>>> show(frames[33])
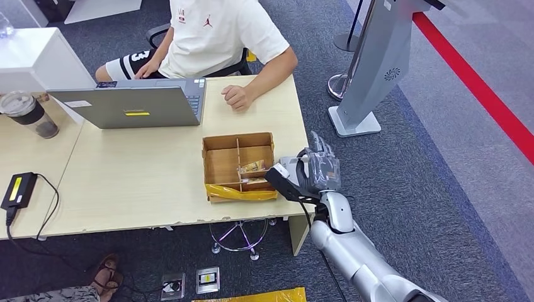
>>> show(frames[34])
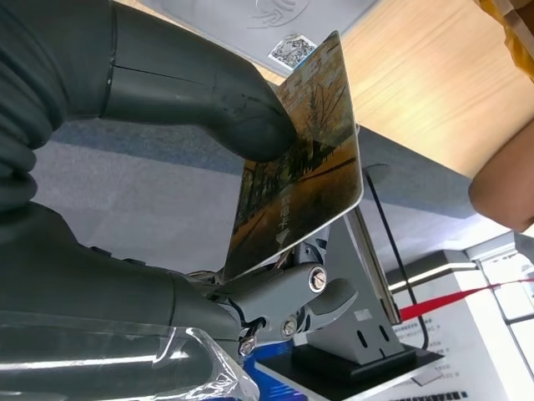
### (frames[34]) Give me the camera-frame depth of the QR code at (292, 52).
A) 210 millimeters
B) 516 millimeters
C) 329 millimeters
A

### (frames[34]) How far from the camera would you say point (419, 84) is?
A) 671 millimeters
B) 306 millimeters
B

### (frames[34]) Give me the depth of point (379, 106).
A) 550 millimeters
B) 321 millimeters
B

